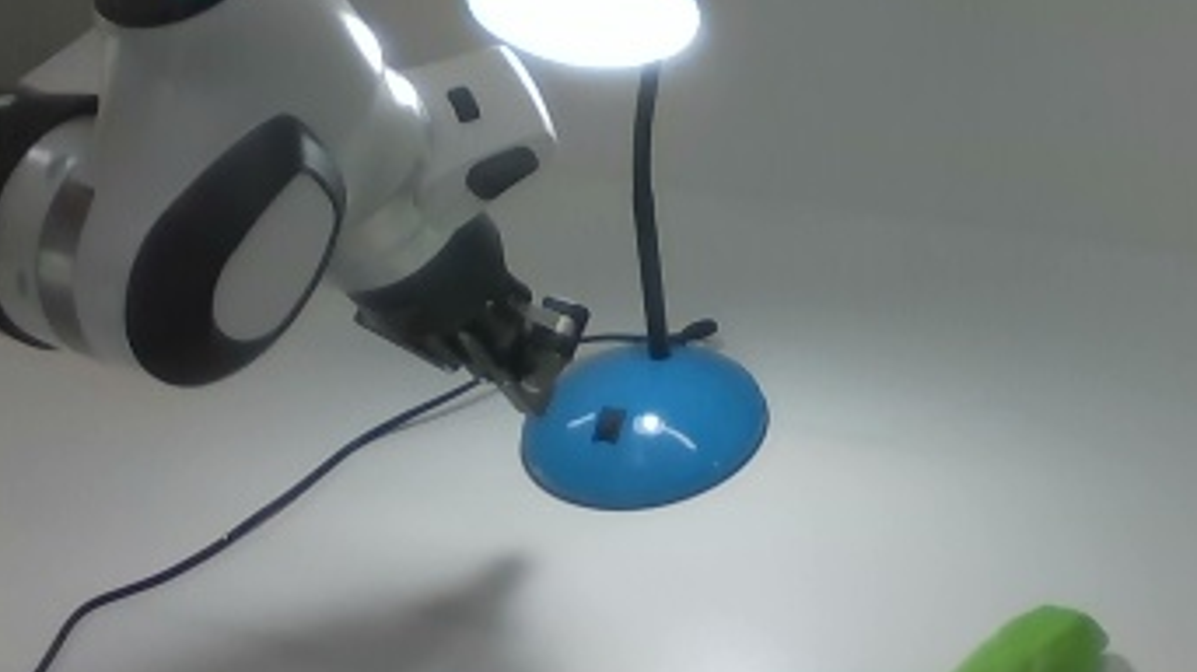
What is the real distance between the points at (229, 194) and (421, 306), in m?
0.168
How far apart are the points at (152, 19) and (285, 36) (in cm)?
5.1
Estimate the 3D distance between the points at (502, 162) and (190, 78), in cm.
16.2
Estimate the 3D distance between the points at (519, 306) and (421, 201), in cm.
11.0
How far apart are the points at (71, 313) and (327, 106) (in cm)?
12.7
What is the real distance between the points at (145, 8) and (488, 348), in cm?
27.6
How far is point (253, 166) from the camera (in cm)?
81.4
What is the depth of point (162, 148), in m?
0.801
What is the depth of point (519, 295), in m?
1.002
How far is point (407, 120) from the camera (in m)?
0.899
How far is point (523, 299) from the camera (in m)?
1.004
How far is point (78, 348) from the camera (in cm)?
83.1
